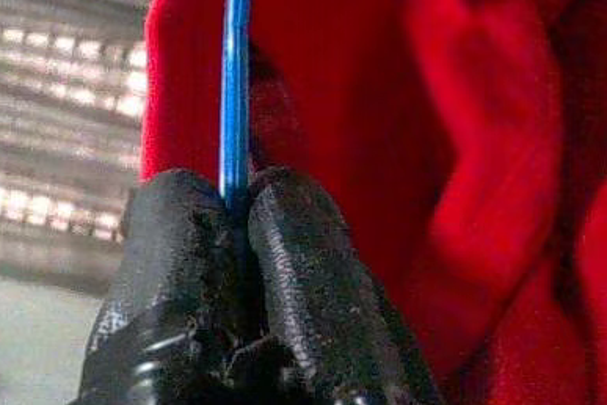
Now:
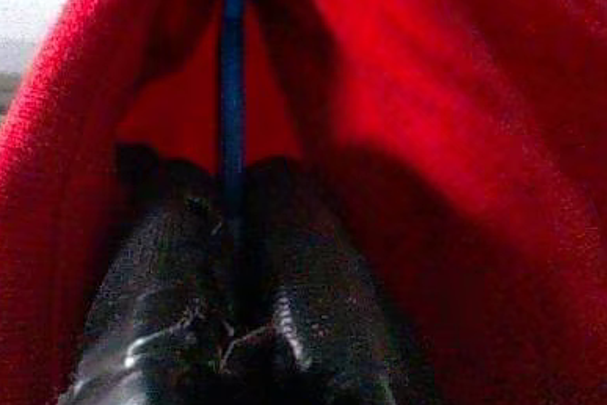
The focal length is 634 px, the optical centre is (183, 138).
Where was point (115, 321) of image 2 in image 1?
on the gripper
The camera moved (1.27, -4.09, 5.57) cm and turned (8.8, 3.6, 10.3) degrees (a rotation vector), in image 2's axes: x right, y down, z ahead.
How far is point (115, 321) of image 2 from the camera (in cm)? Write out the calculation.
In image 1: it moves with the camera, so can't triangulate
Estimated depth ≈ 6.0 cm
